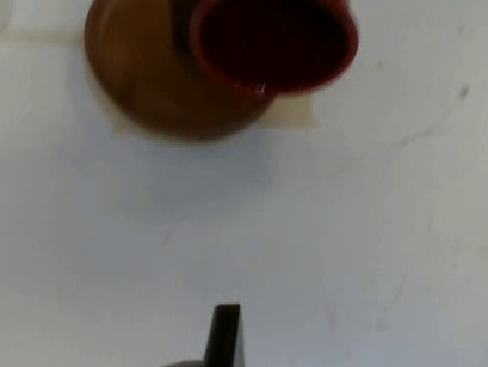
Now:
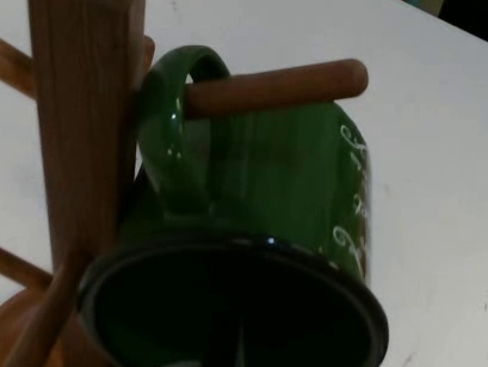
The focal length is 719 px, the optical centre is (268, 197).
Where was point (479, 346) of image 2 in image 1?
out of view
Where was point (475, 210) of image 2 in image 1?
out of view
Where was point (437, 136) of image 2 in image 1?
out of view
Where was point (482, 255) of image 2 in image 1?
out of view
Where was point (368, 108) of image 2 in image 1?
out of view
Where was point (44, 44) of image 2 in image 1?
out of view
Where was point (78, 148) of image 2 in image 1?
out of view
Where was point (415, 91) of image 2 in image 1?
out of view
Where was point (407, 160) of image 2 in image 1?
out of view
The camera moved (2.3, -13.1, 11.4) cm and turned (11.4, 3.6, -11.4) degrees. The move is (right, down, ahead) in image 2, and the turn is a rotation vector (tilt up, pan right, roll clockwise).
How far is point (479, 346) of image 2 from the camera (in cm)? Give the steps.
Match in image 1: out of view, so can't triangulate
Depth: about 48.1 cm
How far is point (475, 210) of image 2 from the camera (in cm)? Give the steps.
Match in image 1: out of view, so can't triangulate
Depth: about 54.3 cm
